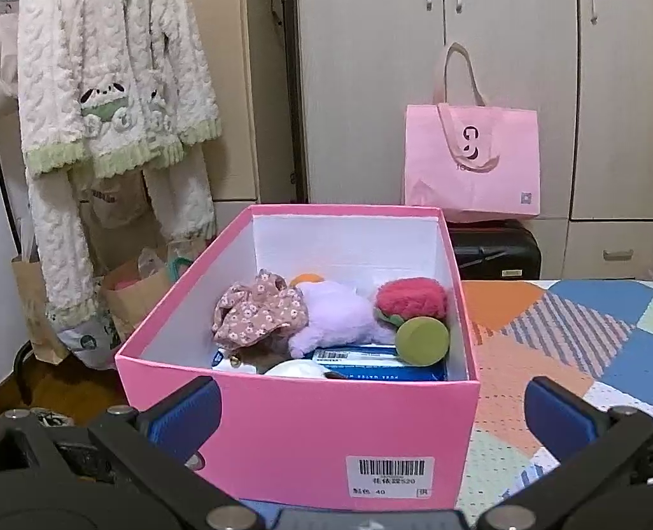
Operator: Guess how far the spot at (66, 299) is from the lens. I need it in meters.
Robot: 0.930 meters
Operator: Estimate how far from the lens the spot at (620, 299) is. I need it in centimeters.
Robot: 49.5 centimeters
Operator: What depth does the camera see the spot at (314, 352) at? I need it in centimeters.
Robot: 40.4 centimeters
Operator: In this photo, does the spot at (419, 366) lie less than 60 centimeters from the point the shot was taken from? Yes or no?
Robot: yes
